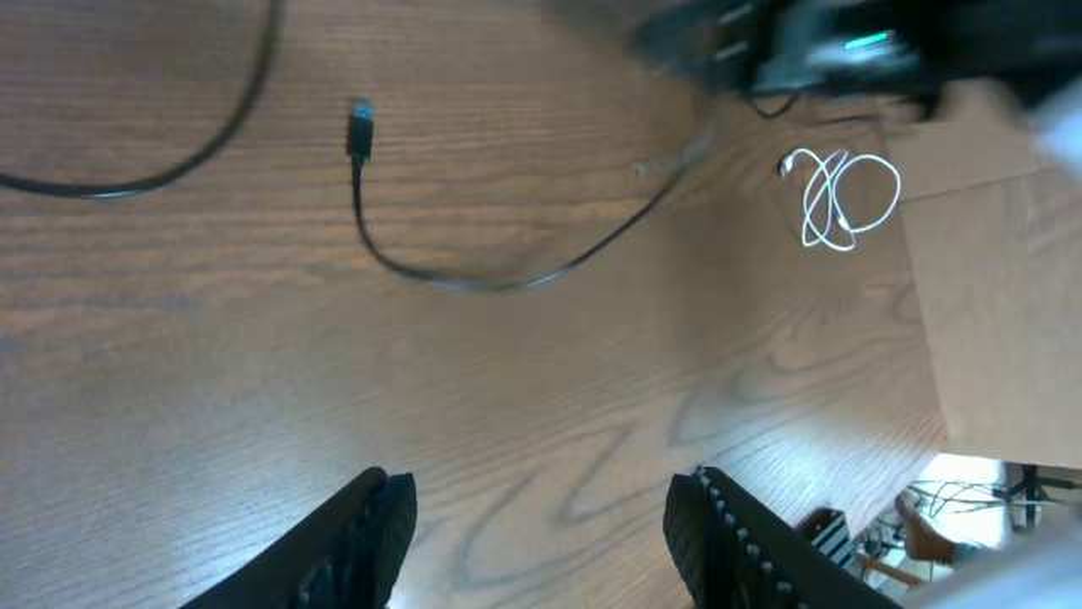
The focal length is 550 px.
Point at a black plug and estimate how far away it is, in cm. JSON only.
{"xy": [362, 124], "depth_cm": 38.0}
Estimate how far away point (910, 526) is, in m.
2.038
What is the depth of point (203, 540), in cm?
30.9
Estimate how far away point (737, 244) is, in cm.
60.2
